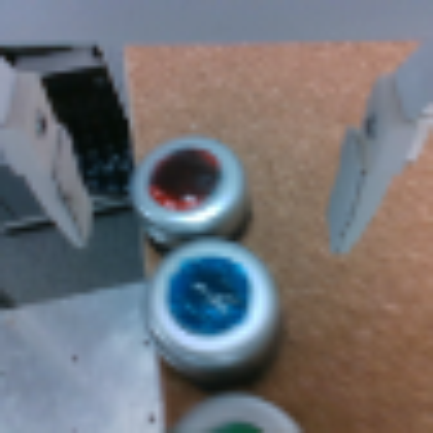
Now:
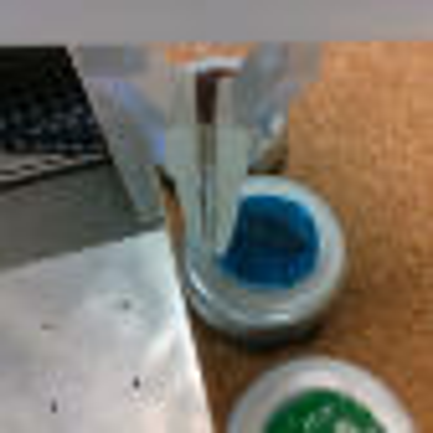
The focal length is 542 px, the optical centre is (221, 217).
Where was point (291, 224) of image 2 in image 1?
[231, 281]
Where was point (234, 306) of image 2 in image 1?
[177, 346]
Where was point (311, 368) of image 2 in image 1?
[231, 403]
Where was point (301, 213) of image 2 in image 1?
[241, 273]
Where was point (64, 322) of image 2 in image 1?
[88, 353]
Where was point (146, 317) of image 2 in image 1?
hidden
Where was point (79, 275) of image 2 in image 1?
[106, 310]
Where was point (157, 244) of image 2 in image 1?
hidden
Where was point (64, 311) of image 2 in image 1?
[89, 343]
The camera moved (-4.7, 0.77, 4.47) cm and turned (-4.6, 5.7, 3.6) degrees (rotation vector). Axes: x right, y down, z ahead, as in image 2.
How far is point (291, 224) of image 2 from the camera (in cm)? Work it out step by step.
Same point in image 1: (231, 281)
Lens distortion: small
Without the rotation = (231, 281) rotated by (4.6, -5.7, -3.6) degrees = (180, 238)
Shift in x = 180 - 291 = -111 px
Pixels from centre = 180 - 221 = -41 px
Depth = (focal length × move right - pixels from centre × move ahead) / shift = (542 × (-4.7) - (-41) × 4.47) / (-111) = (-2547.4 - (-183.27)) / (-111) = -2364.13 / (-111) = 21.3 cm
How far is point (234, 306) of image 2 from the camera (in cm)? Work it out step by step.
Same point in image 1: (177, 346)
Lens distortion: small
Without the rotation = (177, 346) rotated by (4.6, -5.7, -3.6) degrees = (130, 306)
Shift in x = 130 - 234 = -104 px
Pixels from centre = 130 - 221 = -91 px
Depth = (focal length × move right - pixels from centre × move ahead) / shift = (542 × (-4.7) - (-91) × 4.47) / (-104) = (-2547.4 - (-406.77)) / (-104) = -2140.63 / (-104) = 20.6 cm
